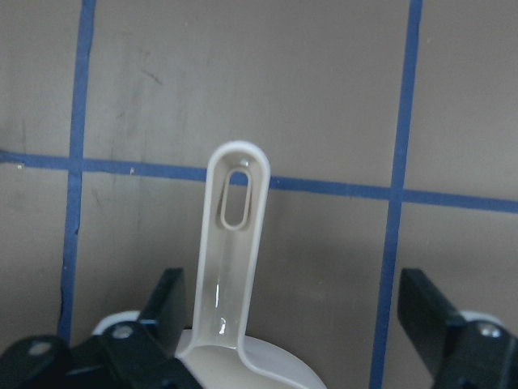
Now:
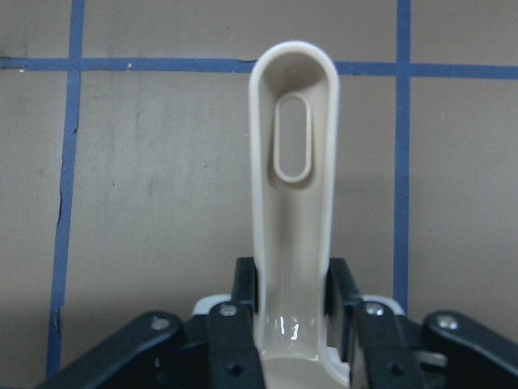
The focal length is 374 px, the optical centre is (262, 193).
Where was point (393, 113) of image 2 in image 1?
[384, 236]
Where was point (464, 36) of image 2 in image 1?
[456, 166]
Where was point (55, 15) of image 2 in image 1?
[55, 109]
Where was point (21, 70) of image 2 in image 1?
[19, 166]
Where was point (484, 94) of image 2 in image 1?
[468, 224]
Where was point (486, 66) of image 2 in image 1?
[472, 198]
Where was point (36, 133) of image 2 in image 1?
[36, 231]
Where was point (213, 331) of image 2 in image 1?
on the gripper
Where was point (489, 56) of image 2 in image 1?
[476, 187]
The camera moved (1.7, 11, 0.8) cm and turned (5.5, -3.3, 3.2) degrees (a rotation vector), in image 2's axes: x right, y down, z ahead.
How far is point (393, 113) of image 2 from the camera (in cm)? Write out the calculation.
Same point in image 1: (384, 236)
Lens distortion: small
Corrected for the turn = (384, 236) rotated by (-5.5, 3.3, -3.2) degrees = (414, 266)
Parallax in y = 266 - 113 = 153 px
Pixels from centre = 266 - 193 = 73 px
Depth = (focal length * move down - pixels from centre * move ahead) / parallax = (374 * 11 - 73 * 0.8) / 153 = (4114 - 58.4) / 153 = 4055.6 / 153 = 26.5 cm
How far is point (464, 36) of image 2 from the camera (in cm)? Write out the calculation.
Same point in image 1: (456, 166)
Lens distortion: small
Corrected for the turn = (456, 166) rotated by (-5.5, 3.3, -3.2) degrees = (483, 190)
Parallax in y = 190 - 36 = 154 px
Pixels from centre = 190 - 193 = -3 px
Depth = (focal length * move down - pixels from centre * move ahead) / parallax = (374 * 11 - (-3) * 0.8) / 154 = (4114 - (-2.4)) / 154 = 4116.4 / 154 = 26.7 cm
